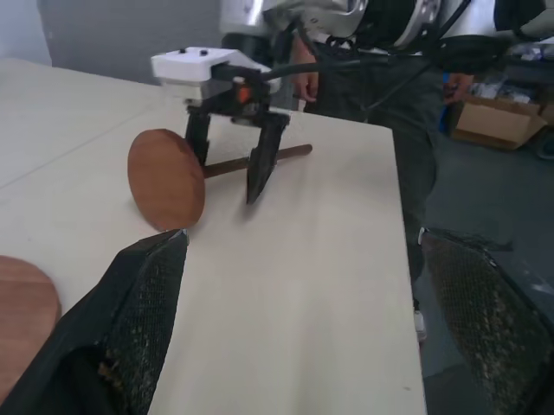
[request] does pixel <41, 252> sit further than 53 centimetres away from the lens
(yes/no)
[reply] No
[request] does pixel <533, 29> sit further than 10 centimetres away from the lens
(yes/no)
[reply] Yes
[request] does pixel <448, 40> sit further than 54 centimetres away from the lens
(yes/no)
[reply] No
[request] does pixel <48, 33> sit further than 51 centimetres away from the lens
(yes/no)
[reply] Yes
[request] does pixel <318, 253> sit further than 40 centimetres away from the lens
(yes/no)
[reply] No
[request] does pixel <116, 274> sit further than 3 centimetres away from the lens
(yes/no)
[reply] Yes
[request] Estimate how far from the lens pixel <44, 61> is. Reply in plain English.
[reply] The distance between the lens and pixel <44, 61> is 81.6 centimetres.
